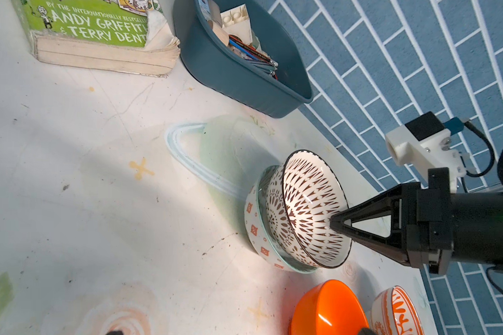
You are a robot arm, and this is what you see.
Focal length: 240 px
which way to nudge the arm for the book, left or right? left
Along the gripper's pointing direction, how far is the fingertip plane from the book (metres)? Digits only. 0.193
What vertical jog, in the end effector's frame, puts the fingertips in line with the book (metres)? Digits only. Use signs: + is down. -0.128
